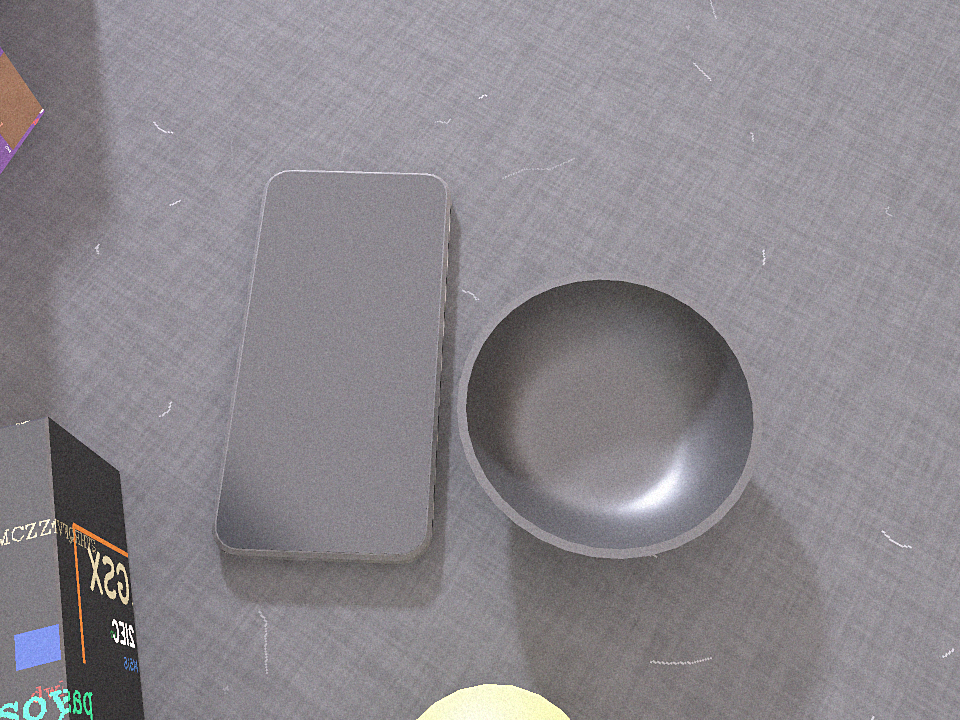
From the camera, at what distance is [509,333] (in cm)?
32.3

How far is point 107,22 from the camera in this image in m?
0.411

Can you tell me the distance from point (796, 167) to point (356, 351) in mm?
197

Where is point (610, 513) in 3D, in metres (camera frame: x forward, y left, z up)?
(0.313, -0.045, -0.053)

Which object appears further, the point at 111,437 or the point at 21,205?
the point at 21,205

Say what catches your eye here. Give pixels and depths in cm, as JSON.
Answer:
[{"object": "bowl", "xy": [609, 415], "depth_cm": 33.0}]

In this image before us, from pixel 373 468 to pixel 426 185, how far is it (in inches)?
4.67

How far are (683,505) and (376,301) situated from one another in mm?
135

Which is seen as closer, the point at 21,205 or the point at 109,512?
the point at 109,512

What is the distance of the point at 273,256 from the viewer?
0.352 m

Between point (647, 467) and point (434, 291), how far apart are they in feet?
0.337

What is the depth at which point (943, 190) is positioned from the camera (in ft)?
1.222

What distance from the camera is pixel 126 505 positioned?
12.68 inches

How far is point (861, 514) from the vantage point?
31.9 cm

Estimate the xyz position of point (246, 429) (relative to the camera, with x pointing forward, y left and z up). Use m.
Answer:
(0.324, 0.083, -0.025)

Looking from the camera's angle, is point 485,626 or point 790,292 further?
point 790,292

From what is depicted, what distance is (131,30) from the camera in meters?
0.409

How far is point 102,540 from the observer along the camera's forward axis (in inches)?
11.56
